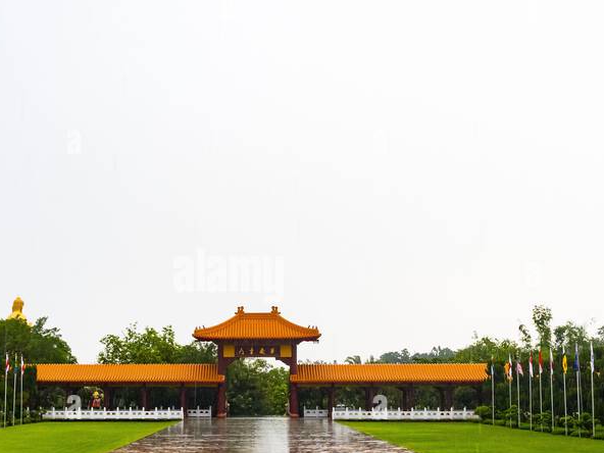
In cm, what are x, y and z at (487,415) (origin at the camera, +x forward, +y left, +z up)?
(4311, -986, -1018)

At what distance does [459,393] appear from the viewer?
51217mm

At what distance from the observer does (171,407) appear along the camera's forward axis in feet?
166

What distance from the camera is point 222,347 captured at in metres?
46.4

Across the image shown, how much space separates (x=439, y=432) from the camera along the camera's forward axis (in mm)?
32248

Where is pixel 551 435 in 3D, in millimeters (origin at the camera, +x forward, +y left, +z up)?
(31356, -9624, -8131)

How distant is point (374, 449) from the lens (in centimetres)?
2112

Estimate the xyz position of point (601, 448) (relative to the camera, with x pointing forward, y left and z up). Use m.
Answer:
(24.75, -9.09, -6.80)

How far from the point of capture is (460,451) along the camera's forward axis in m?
21.7

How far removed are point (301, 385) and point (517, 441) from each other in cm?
2020

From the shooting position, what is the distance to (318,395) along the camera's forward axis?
55.3 metres

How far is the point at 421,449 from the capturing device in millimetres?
22138

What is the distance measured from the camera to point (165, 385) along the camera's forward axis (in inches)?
1754

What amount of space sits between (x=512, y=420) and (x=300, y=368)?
12.5 meters
